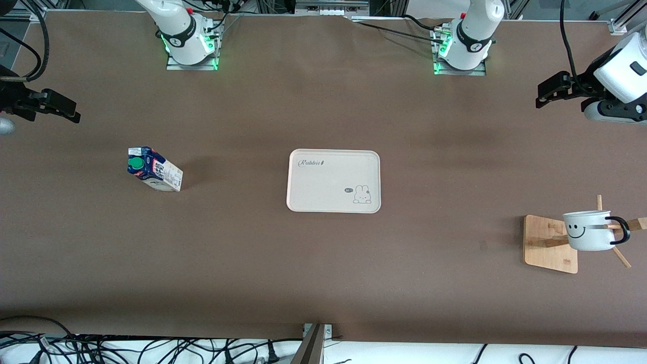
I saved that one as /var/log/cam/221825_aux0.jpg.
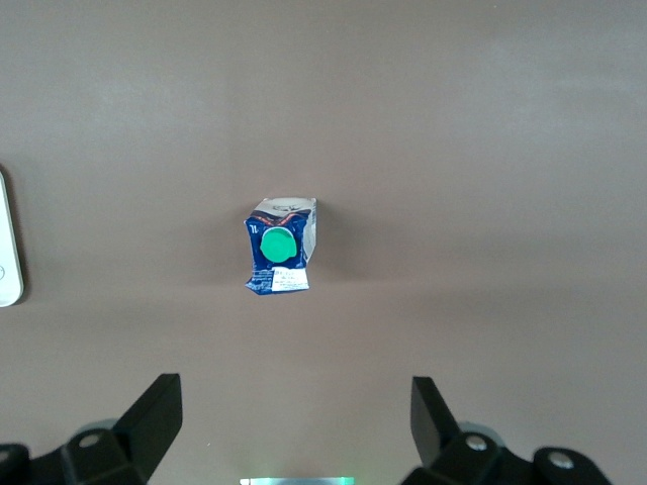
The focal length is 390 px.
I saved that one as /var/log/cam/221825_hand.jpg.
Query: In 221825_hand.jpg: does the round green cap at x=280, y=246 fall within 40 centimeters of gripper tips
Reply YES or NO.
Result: YES
